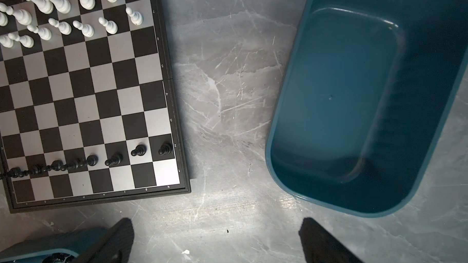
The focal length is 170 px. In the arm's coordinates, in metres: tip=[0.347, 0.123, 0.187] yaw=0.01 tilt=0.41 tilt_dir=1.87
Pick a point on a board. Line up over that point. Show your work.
Board: pixel (79, 95)
Going straight down, the gripper lands at: (228, 153)
Gap right in the image ≈ -0.225 m
Gap up in the image ≈ 0.085 m
Image right, in the arm's axes = (cos(yaw), sin(yaw)) = (cos(0.01), sin(0.01)) = (1.000, 0.010)
Image up, in the arm's axes = (-sin(yaw), cos(yaw)) = (-0.010, 1.000)
Move = gap right * image right + gap up * image up = -0.225 * (1.000, 0.010) + 0.085 * (-0.010, 1.000) = (-0.226, 0.083) m
Target = tip + move = (0.347, 0.123) + (-0.226, 0.083) = (0.121, 0.206) m
Distance to move = sqrt((-0.226)^2 + 0.083^2) = 0.241 m
Lined up to begin with (within 0.02 m)? 0.241 >= 0.02, so no
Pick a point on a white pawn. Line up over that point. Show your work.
White pawn: pixel (111, 26)
Going straight down, the gripper lands at: (228, 153)
Gap right in the image ≈ -0.160 m
Gap up in the image ≈ 0.172 m
Image right, in the arm's axes = (cos(yaw), sin(yaw)) = (cos(0.01), sin(0.01)) = (1.000, 0.010)
Image up, in the arm's axes = (-sin(yaw), cos(yaw)) = (-0.010, 1.000)
Move = gap right * image right + gap up * image up = -0.160 * (1.000, 0.010) + 0.172 * (-0.010, 1.000) = (-0.162, 0.170) m
Target = tip + move = (0.347, 0.123) + (-0.162, 0.170) = (0.185, 0.293) m
Distance to move = sqrt((-0.162)^2 + 0.170^2) = 0.235 m
Lined up to begin with (within 0.02 m)? 0.235 >= 0.02, so no
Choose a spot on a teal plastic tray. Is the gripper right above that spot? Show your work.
Teal plastic tray: pixel (376, 67)
Going straight down, the gripper lands at: (228, 153)
Gap right in the image ≈ 0.201 m
Gap up in the image ≈ 0.115 m
Image right, in the arm's axes = (cos(yaw), sin(yaw)) = (cos(0.01), sin(0.01)) = (1.000, 0.010)
Image up, in the arm's axes = (-sin(yaw), cos(yaw)) = (-0.010, 1.000)
Move = gap right * image right + gap up * image up = 0.201 * (1.000, 0.010) + 0.115 * (-0.010, 1.000) = (0.200, 0.117) m
Target = tip + move = (0.347, 0.123) + (0.200, 0.117) = (0.547, 0.240) m
Distance to move = sqrt(0.200^2 + 0.117^2) = 0.232 m
Lined up (within 0.02 m)? 0.232 >= 0.02, so no
